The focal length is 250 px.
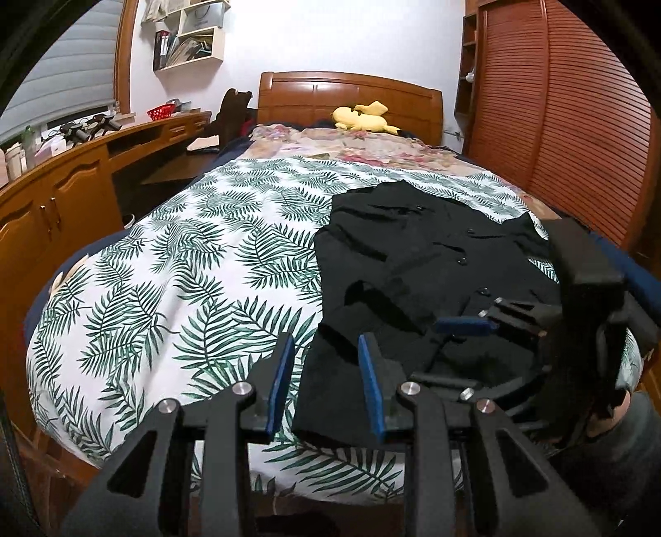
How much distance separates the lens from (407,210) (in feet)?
1.886

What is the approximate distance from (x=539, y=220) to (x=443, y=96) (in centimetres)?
167.7

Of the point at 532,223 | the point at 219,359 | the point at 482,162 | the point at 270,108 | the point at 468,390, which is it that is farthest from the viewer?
the point at 270,108

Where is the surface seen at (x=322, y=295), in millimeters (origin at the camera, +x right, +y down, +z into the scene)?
(-8, 26, 318)

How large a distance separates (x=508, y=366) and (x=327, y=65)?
7.096 feet

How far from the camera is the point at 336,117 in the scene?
152.4 centimetres

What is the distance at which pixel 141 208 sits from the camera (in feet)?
3.564

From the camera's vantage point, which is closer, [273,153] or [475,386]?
[475,386]

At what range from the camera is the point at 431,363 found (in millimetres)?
221

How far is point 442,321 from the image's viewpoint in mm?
219

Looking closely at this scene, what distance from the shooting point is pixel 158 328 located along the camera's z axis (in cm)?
22.4

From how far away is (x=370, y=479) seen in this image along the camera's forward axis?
15.0 centimetres

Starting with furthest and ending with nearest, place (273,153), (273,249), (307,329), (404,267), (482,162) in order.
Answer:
(482,162) → (273,153) → (273,249) → (404,267) → (307,329)

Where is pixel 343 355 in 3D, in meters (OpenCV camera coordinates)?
(0.013, 0.071, 0.219)

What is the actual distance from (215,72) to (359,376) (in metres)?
2.316

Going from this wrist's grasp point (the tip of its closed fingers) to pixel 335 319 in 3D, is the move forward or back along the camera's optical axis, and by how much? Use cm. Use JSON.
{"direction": "forward", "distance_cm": 10.9}

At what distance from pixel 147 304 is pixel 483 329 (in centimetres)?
39.3

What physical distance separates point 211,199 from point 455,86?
2.232 metres

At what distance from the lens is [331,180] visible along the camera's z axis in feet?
2.407

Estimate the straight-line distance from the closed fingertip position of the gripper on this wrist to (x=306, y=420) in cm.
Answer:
7.2

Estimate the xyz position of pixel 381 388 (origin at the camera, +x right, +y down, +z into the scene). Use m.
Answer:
(0.018, 0.039, 0.080)

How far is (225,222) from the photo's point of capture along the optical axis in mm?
481

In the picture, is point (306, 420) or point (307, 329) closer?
point (306, 420)

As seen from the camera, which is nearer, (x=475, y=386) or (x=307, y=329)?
(x=475, y=386)

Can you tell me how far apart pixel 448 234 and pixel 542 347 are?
1.374 feet

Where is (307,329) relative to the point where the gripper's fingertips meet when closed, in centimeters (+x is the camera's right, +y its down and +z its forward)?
(-2.4, 2.5, 14.2)

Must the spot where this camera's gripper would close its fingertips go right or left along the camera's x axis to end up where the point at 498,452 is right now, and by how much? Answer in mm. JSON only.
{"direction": "right", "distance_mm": 47}
